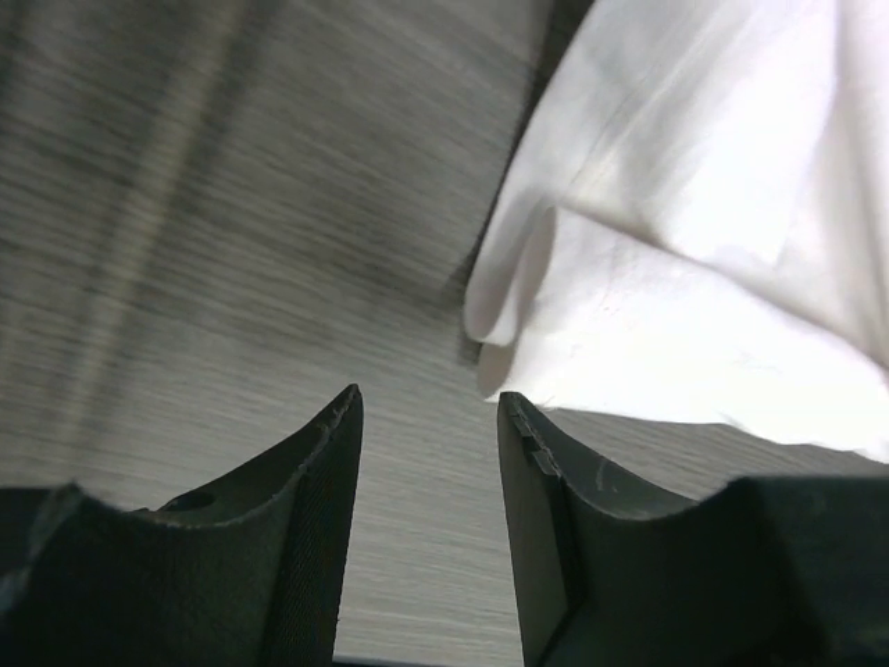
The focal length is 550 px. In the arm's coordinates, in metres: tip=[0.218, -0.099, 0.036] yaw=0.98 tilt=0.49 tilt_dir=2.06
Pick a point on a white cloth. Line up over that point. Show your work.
White cloth: at (681, 267)
Going straight down, the gripper lands at: (414, 359)
Error right in the picture ≈ 0.072 m
Error up in the picture ≈ 0.033 m
Picture right, in the arm's axes = (cos(yaw), sin(yaw)) = (cos(0.98), sin(0.98)) = (0.557, 0.830)
Picture up, in the arm's axes = (-sin(yaw), cos(yaw)) = (-0.830, 0.557)
Move = error right * picture right + error up * picture up = 0.072 * (0.557, 0.830) + 0.033 * (-0.830, 0.557) = (0.013, 0.078) m
Target = tip + move = (0.218, -0.099) + (0.013, 0.078) = (0.231, -0.021) m
Distance to move = sqrt(0.013^2 + 0.078^2) = 0.079 m
Lined up before the move (within 0.02 m)? 0.079 >= 0.02, so no
